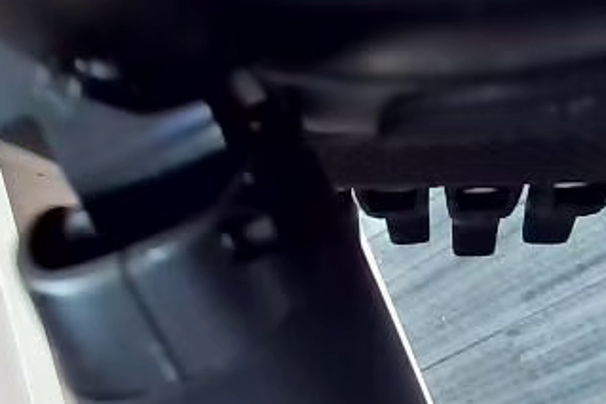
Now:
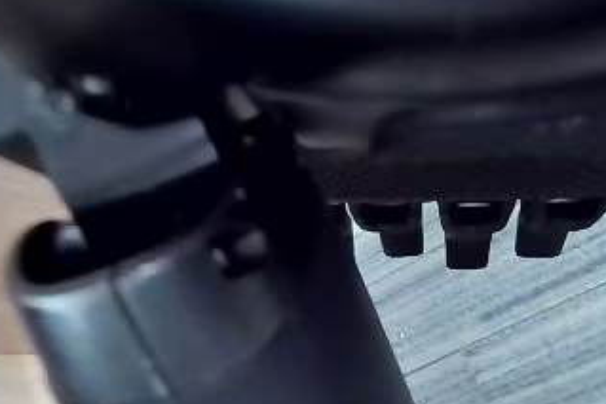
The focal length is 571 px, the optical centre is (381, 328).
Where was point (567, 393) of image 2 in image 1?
out of view
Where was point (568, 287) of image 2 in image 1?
out of view
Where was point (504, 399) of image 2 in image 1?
[549, 377]
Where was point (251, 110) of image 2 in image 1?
on the gripper
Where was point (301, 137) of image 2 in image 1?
on the gripper
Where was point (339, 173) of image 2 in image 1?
on the gripper
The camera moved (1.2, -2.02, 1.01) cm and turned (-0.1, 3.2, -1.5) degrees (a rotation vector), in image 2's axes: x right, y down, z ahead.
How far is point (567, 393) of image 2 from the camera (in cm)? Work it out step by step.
Same point in image 1: out of view, so can't triangulate
Depth ≈ 58.4 cm
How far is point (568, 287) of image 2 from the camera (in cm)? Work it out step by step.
Same point in image 1: out of view, so can't triangulate
Depth ≈ 58.4 cm
